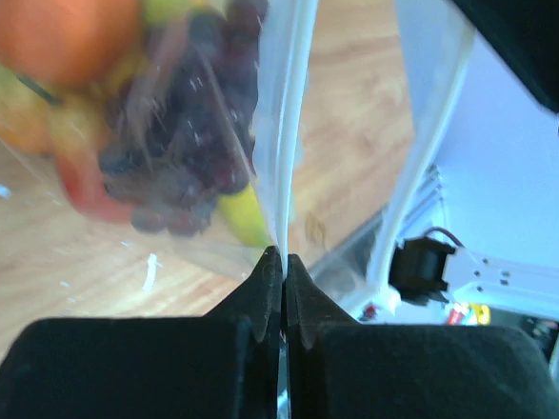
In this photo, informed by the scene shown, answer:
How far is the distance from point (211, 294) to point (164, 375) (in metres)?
0.384

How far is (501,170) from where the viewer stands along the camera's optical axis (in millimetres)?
684

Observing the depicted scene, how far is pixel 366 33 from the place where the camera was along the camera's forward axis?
22.57 inches

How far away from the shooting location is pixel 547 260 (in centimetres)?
69.9

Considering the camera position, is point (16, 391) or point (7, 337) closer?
point (16, 391)

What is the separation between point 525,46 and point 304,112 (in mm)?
376

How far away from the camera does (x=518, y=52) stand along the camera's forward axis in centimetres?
12.3

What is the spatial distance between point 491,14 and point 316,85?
1.291 ft

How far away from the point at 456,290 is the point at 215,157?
1.211ft

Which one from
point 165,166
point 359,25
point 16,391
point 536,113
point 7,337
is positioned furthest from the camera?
point 536,113

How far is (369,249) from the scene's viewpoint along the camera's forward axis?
0.593 meters

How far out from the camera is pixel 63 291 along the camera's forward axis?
303 mm

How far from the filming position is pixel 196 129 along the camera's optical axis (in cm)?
20.0

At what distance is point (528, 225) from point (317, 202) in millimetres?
462

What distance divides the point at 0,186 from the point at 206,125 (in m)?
0.181

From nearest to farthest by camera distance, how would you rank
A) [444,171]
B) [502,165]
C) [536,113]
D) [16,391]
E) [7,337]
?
[16,391]
[7,337]
[536,113]
[502,165]
[444,171]

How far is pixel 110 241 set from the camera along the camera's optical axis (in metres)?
0.327

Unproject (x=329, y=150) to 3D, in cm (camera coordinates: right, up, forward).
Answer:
(7.2, 8.3, 52.8)

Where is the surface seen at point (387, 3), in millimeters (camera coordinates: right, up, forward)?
(178, 340, 610)

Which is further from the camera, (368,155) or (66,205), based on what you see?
(368,155)

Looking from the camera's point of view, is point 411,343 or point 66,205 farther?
point 66,205

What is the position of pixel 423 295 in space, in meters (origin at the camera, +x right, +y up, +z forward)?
(0.186, -0.111, 0.475)

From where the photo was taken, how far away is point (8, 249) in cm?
27.6
